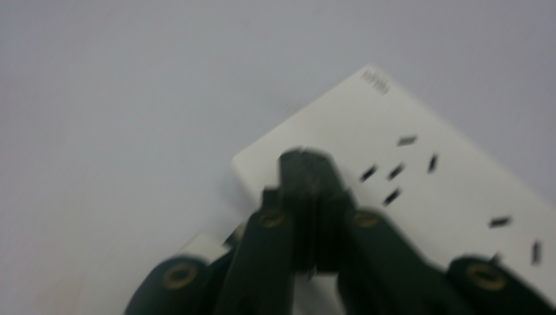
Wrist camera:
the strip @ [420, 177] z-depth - 11 cm.
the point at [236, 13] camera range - 20 cm.
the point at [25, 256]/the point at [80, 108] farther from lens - The point at [80, 108].
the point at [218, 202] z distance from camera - 14 cm.
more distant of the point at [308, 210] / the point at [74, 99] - The point at [74, 99].
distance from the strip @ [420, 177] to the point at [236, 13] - 17 cm.
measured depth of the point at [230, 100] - 17 cm.
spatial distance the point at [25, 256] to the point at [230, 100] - 13 cm.
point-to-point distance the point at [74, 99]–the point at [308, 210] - 18 cm.
